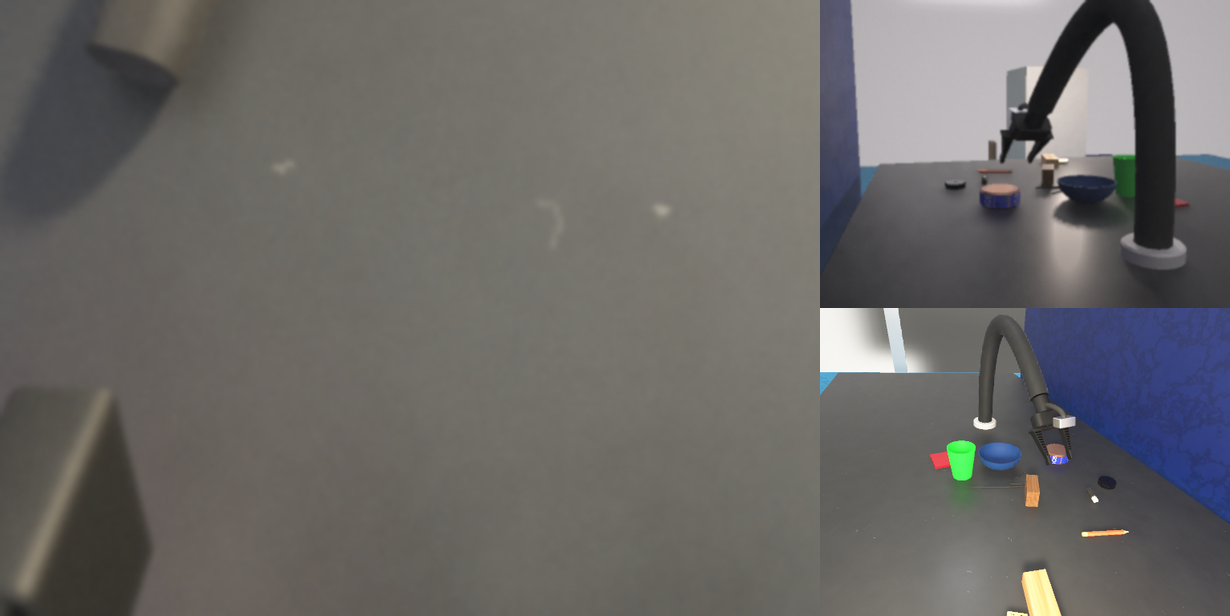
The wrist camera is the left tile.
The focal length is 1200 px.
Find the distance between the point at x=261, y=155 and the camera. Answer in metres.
0.183 metres

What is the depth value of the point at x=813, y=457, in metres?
0.163 metres

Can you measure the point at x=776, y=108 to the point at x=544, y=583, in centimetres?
7.9 centimetres

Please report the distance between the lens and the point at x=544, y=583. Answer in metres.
0.164 metres

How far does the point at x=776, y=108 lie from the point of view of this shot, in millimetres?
174 millimetres

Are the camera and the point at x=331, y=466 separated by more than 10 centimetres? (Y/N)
Y

